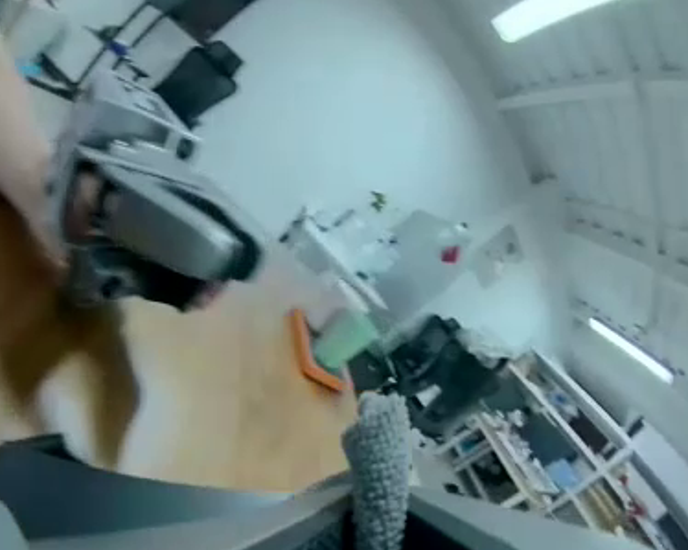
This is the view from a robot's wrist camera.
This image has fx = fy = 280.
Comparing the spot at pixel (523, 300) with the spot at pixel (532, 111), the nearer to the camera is the spot at pixel (532, 111).
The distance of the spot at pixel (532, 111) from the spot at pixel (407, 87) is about 1.32 m.
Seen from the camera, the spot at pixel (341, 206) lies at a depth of 2.77 m.
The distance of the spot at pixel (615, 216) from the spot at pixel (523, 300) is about 1.55 m.
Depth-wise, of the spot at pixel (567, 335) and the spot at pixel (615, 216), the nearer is the spot at pixel (615, 216).
